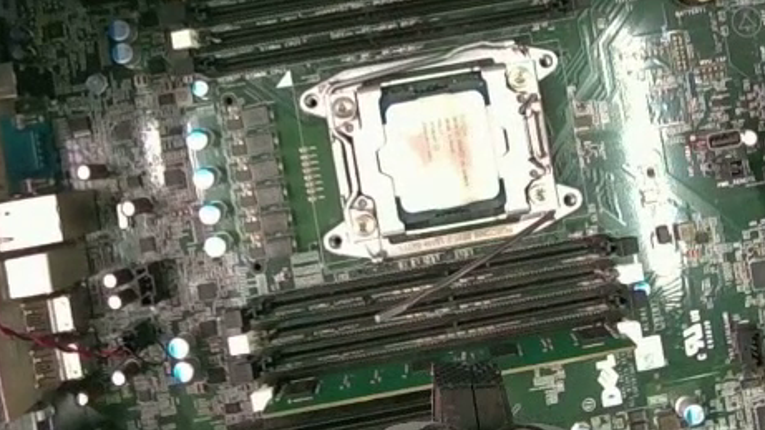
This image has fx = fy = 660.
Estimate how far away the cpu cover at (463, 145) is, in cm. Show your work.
Actual span: about 8.4 cm
Opposite edges: (335, 168), (546, 131)
Span in the image = sqrt((546 - 335)^2 + (168 - 131)^2) = 214 px
Depth = focal length * actual span / span in the image = 660 * 8.4 / 214 = 25.9 cm
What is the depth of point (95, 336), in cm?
25.5
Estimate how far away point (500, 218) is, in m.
0.258
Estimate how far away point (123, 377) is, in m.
0.246
